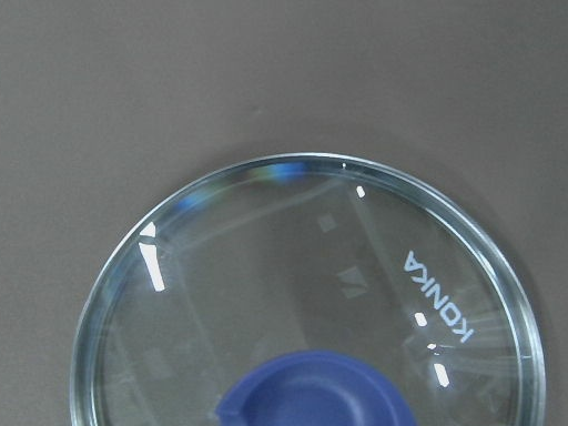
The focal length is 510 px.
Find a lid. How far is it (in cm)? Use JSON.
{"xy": [307, 281], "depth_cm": 20.2}
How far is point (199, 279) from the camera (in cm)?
20.0
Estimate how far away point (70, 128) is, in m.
0.201
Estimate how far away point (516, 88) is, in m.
0.202
